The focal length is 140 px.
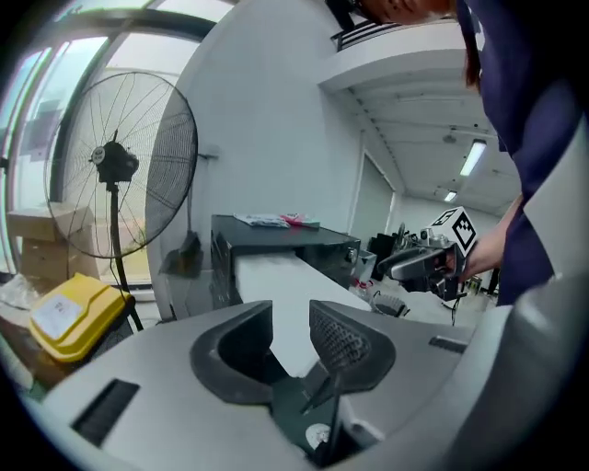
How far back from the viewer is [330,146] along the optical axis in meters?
1.448

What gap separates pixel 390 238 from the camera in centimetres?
282.4

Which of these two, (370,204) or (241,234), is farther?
(370,204)

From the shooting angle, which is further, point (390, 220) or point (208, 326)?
point (390, 220)

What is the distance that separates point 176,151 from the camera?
0.588 metres

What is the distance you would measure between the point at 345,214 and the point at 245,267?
1.957 metres

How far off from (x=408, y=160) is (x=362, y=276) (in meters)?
3.204

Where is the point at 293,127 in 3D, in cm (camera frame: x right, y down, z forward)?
(-0.2, -93.2, 107.3)

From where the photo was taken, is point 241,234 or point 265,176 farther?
point 265,176

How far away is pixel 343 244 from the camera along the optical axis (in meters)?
0.506

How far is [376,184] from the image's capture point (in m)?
2.737

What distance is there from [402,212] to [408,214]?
22.7cm

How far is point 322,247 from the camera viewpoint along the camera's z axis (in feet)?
1.400

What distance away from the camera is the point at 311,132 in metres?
1.220

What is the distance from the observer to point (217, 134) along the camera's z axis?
730 millimetres

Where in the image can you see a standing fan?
(120, 166)

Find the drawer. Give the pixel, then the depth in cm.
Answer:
(277,275), 27.7 cm

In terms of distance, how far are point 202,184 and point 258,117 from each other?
65.5 centimetres

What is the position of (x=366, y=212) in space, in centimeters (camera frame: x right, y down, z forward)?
(148.5, -38.8, 260.3)
